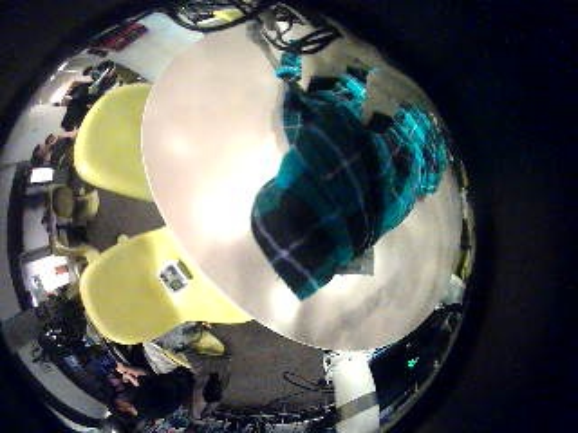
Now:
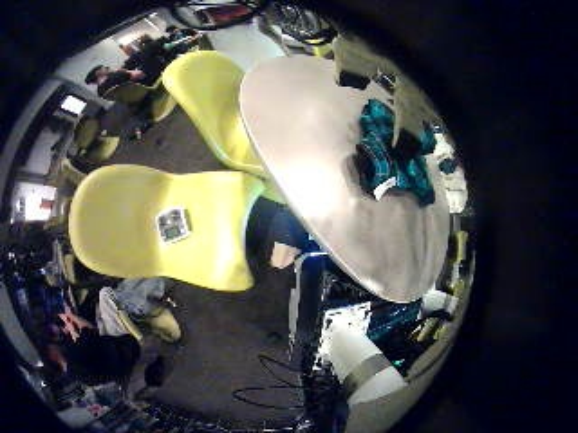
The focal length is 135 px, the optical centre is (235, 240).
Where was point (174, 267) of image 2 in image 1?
[190, 314]
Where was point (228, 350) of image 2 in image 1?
[271, 350]
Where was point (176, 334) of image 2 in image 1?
[221, 349]
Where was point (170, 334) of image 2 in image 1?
[216, 351]
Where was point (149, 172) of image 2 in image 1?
[130, 242]
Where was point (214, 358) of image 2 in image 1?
[260, 359]
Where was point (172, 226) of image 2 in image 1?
[173, 280]
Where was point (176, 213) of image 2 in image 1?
[172, 269]
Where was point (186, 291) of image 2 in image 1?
hidden
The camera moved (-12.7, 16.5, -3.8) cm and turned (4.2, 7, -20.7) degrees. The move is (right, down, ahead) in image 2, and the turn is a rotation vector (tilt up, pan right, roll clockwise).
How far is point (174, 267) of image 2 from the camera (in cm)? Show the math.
In image 1: (190, 314)
Lens distortion: too large to triangulate
Estimated depth ≈ 58.4 cm
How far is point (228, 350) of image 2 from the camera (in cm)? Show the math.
In image 1: (271, 350)
Lens distortion: too large to triangulate
Estimated depth ≈ 101.9 cm
